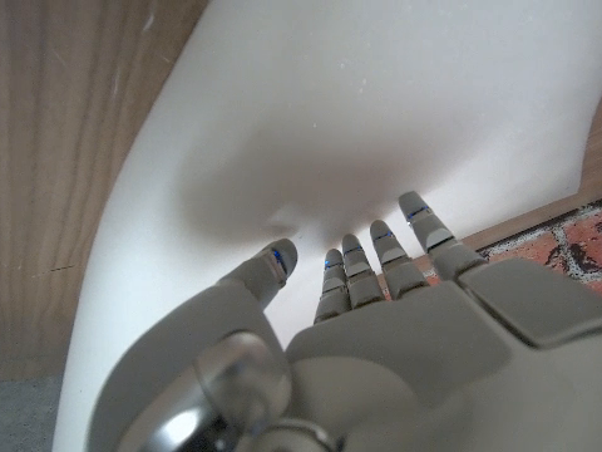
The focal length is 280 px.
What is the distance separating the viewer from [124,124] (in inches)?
5.02

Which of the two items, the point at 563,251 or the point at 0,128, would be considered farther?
the point at 563,251

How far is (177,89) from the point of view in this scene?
0.110 metres

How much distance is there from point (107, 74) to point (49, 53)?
0.015 meters

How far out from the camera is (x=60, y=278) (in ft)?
0.795

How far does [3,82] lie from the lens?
10.9 centimetres

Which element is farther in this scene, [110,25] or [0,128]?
[0,128]

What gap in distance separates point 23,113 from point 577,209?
1.661 ft

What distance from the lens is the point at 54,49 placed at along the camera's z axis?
0.101m

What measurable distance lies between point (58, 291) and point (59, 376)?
0.476 metres

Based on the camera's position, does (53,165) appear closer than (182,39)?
No

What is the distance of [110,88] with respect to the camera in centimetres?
11.5

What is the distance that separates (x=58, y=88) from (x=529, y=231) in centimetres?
48.0

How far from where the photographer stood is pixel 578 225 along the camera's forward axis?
324mm

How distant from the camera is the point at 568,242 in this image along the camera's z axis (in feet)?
1.076

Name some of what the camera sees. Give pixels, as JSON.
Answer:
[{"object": "foam", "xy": [345, 113]}]

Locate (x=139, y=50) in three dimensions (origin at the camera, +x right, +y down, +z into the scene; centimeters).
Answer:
(-5.5, -5.6, 10.5)

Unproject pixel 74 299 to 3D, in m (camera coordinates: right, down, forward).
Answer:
(-0.213, 0.064, 0.285)
